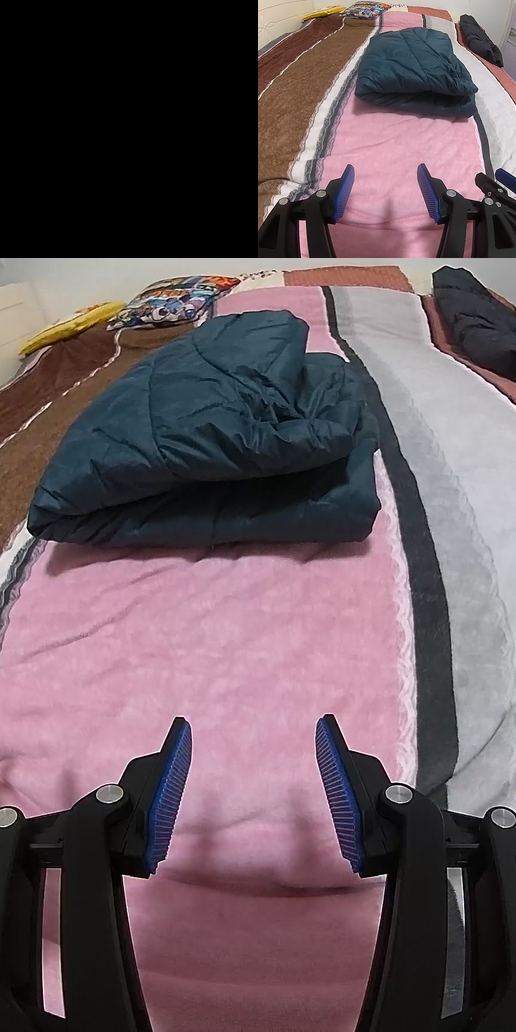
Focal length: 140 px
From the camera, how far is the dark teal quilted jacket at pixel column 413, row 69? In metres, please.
Looks like 0.213 m.
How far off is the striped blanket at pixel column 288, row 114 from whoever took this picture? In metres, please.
Around 0.245 m.
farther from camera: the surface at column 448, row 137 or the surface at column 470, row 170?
The surface at column 448, row 137, it's more distant.
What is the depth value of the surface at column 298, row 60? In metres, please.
About 0.401 m from the camera.
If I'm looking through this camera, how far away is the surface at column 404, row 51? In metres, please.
I'd say 0.234 m.
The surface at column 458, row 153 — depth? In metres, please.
The depth is 0.231 m.
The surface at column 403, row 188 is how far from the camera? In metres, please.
It's 0.193 m away.
